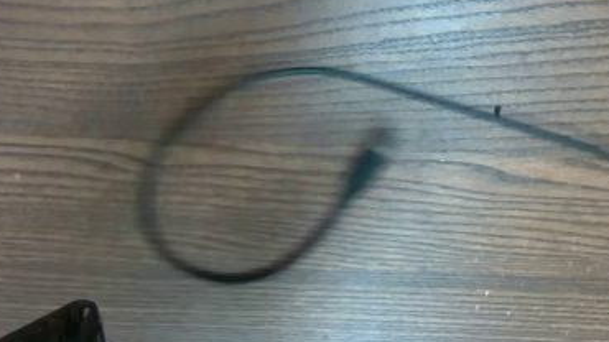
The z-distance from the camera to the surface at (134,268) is 320 mm.
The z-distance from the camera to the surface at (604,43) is 283 mm.
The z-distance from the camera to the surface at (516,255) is 311 mm.
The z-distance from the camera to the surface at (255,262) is 317 mm.
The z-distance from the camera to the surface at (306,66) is 292 mm.
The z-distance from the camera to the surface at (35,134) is 305 mm.
